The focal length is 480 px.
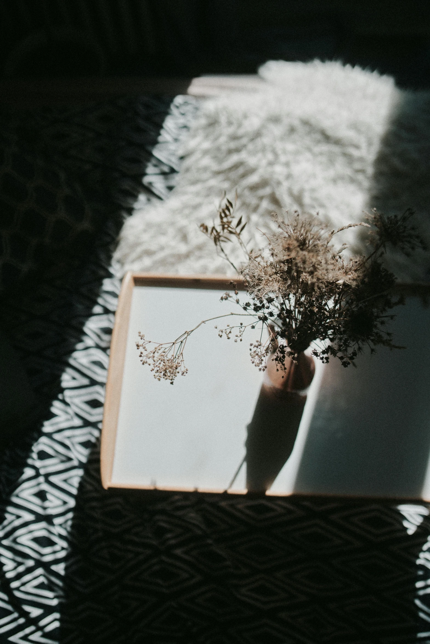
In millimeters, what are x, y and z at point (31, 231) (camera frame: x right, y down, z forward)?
(-536, -264, 1391)

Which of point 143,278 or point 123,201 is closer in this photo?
point 143,278

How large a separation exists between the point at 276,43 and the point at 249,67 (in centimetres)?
26

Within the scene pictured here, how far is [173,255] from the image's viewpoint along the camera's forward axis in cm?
147

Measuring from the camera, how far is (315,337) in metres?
0.78

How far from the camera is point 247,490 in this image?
945 mm

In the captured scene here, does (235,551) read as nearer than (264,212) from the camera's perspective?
Yes

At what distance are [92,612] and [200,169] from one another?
1.35 meters

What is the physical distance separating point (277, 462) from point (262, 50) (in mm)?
2360

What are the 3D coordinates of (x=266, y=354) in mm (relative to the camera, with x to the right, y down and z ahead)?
(79, 50, 729)

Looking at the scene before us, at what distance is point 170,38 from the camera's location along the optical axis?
2400 millimetres

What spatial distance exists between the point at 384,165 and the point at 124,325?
3.62ft

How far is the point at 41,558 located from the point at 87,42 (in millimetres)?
2200

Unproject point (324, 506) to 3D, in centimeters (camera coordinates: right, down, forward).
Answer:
(23, 39, 102)

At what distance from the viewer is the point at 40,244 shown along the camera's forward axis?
1410 millimetres

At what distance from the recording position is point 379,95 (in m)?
1.85

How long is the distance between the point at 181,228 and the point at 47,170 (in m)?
0.44

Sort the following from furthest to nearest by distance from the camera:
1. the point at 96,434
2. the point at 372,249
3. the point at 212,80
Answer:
the point at 212,80, the point at 372,249, the point at 96,434

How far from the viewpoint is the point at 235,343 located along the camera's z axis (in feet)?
3.72

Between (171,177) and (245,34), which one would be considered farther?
(245,34)

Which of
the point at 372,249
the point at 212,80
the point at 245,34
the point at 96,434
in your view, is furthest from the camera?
the point at 245,34

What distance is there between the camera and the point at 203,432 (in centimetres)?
102

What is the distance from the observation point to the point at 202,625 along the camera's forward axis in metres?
0.95
